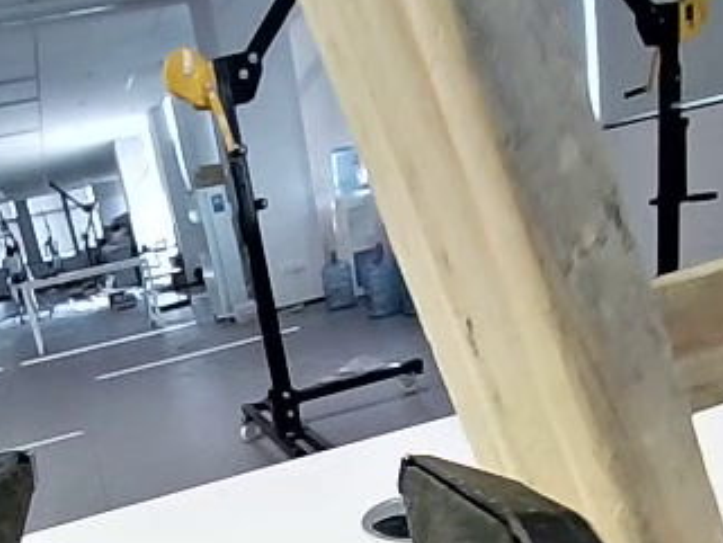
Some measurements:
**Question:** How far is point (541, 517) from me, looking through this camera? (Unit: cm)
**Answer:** 7.0 cm or so.

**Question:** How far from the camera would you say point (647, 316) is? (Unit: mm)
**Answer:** 111 mm or so.

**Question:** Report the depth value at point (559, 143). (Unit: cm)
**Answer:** The depth is 10.7 cm.

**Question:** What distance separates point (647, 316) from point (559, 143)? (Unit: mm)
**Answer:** The distance is about 29 mm.

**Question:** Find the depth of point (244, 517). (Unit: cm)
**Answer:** About 37.7 cm from the camera.

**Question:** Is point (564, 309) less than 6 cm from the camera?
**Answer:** no

